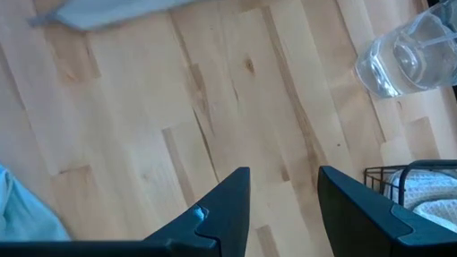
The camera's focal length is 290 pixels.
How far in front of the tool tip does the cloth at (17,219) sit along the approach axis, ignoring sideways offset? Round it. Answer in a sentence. Only counting the approach direction, the cloth at (17,219) is forward of the fingertip plane by 16 cm.
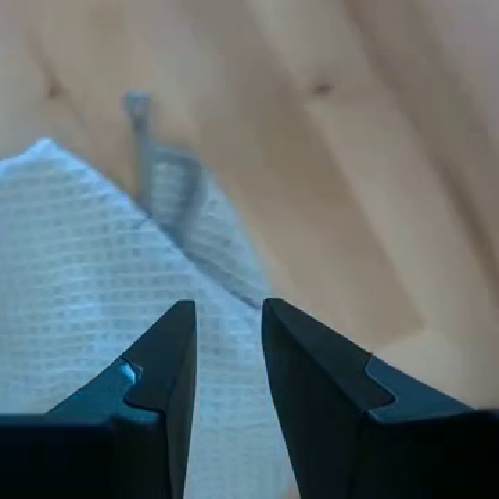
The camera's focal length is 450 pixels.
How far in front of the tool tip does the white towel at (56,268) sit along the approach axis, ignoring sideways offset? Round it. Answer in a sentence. Only counting the approach direction, the white towel at (56,268) is forward of the fingertip plane by 10 cm.
